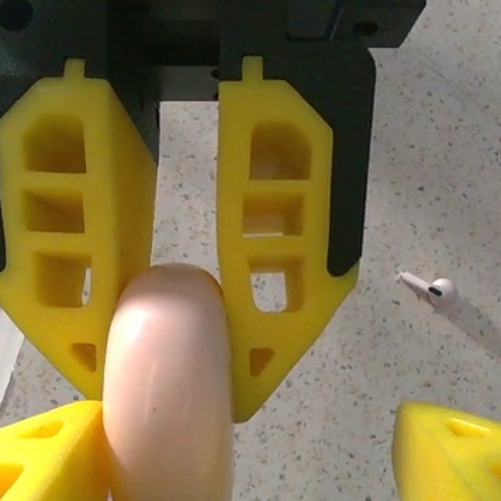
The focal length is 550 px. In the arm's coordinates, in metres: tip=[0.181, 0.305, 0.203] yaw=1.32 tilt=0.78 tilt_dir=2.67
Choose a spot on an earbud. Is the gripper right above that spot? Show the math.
Earbud: pixel (438, 293)
Where the gripper would land: (246, 427)
Error right in the picture ≈ 0.142 m
Error up in the picture ≈ 0.057 m
Picture right, in the arm's axes = (cos(yaw), sin(yaw)) = (cos(1.32), sin(1.32)) = (0.248, 0.969)
Picture up, in the arm's axes = (-sin(yaw), cos(yaw)) = (-0.969, 0.248)
Move = error right × picture right + error up × picture up = 0.142 × (0.248, 0.969) + 0.057 × (-0.969, 0.248) = (-0.020, 0.152) m
Target = tip + move = (0.181, 0.305) + (-0.020, 0.152) = (0.161, 0.457) m
Distance to move = √((-0.020)² + 0.152²) = 0.153 m
Lined up (within 0.02 m)? 0.153 ≥ 0.02, so no
